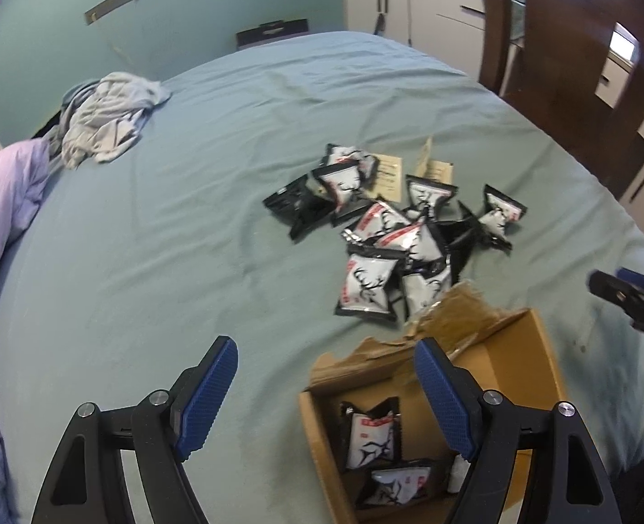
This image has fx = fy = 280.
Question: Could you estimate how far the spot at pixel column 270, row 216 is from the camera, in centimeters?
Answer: 30.0 centimeters

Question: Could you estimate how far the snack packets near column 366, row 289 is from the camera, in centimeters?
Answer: 22.0 centimeters

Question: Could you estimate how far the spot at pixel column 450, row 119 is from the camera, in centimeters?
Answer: 38.7 centimeters

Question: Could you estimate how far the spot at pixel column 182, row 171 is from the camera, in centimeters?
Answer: 35.9 centimeters

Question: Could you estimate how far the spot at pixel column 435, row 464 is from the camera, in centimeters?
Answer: 16.7 centimeters

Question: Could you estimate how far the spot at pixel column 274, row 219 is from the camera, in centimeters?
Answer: 29.8 centimeters

